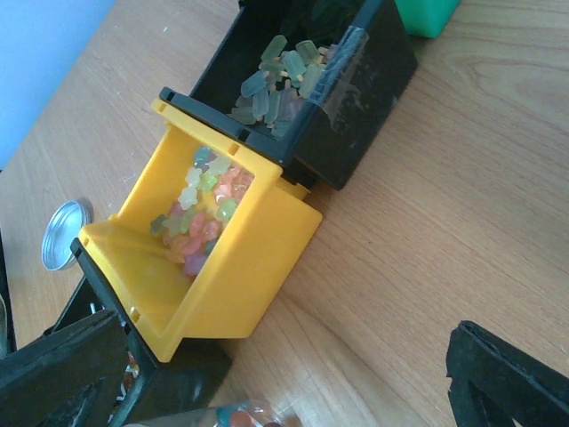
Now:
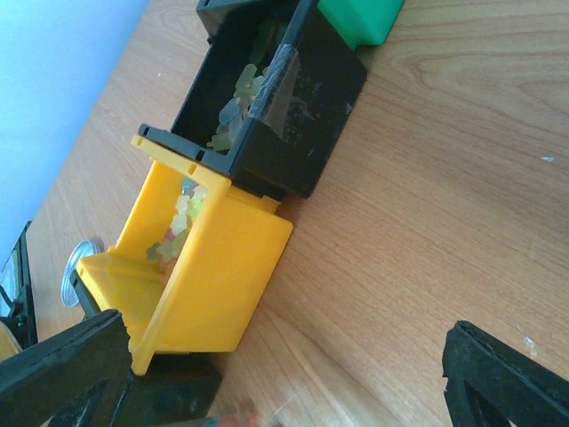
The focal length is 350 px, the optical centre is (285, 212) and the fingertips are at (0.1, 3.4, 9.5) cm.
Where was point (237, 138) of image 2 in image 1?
[285, 121]
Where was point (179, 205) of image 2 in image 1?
[189, 177]
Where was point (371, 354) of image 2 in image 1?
[401, 357]
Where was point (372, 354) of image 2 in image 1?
[403, 357]
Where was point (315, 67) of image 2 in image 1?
[376, 55]
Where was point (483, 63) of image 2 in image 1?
[548, 76]
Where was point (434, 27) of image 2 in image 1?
[496, 28]
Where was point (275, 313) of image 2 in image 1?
[296, 304]
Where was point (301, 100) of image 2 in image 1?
[357, 88]
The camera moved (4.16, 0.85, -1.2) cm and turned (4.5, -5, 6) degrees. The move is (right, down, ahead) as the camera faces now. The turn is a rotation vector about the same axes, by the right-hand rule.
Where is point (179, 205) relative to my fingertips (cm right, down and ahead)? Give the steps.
Match in image 1: (189, 177)
Lens distortion: small
Corrected for the turn = (189, 177) rotated by (-4.5, 5, -6) degrees = (220, 213)
Disparity in x = 220 - 179 = 41 px
Pixels from centre = 220 - 285 = -65 px
Depth = (focal length * move right - pixels from centre * move ahead) / disparity = (350 * 4.16 - (-65) * (-1.2)) / 41 = (1456 - 78) / 41 = 1378 / 41 = 33.6 cm
Right of the camera: about -10.3 cm
Down from the camera: about -0.8 cm
Offset = (right, down, depth) - fingertips = (-10.3, -0.8, 33.6) - (0.1, 3.4, 9.5) = (-10.4, -4.2, 24.1) cm
Is that point where the fingertips would close? no
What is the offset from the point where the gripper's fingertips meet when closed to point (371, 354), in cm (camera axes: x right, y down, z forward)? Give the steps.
Match in image 1: (401, 357)
Lens distortion: small
Corrected for the turn = (401, 357) rotated by (-4.5, 5, -6) degrees = (458, 381)
Disparity in x = 458 - 371 = 87 px
Pixels from centre = 458 - 285 = 173 px
Depth = (focal length * move right - pixels from centre * move ahead) / disparity = (350 * 4.16 - 173 * (-1.2)) / 87 = (1456 - (-207.6)) / 87 = 1663.6 / 87 = 19.1 cm
Right of the camera = (x - centre x) * depth / focal length = (371 - 285) * 19.1 / 350 = 4.7 cm
Down from the camera = (y - centre y) * depth / focal length = (354 - 212) * 19.1 / 350 = 7.7 cm
Offset = (right, down, depth) - fingertips = (4.7, 7.7, 19.1) - (0.1, 3.4, 9.5) = (4.6, 4.3, 9.6) cm
Is that point where the fingertips would close? no
